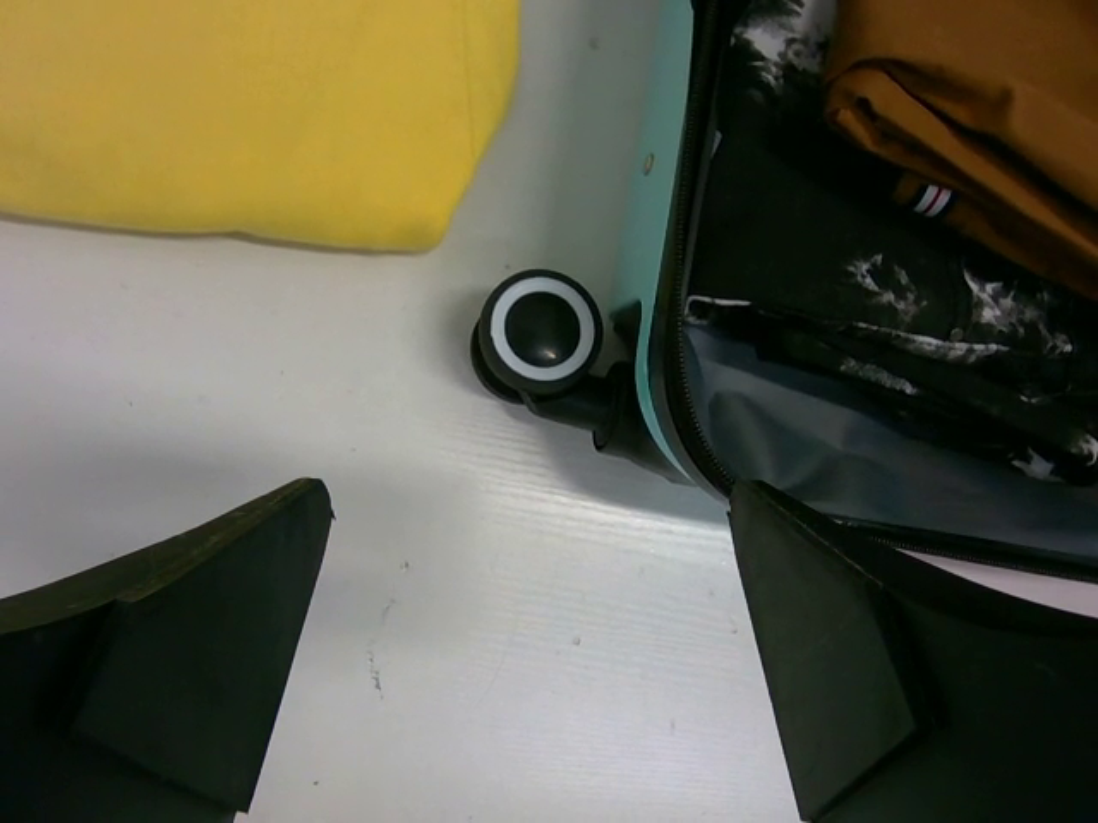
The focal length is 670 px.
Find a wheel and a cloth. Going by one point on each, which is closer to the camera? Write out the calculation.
Wheel: pixel (539, 330), depth: about 28.5 cm
Cloth: pixel (970, 95), depth: about 25.8 cm
Depths: 25.8 < 28.5
Answer: cloth
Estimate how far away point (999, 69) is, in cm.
26.0
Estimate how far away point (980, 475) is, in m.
0.34
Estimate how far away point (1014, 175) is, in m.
0.27
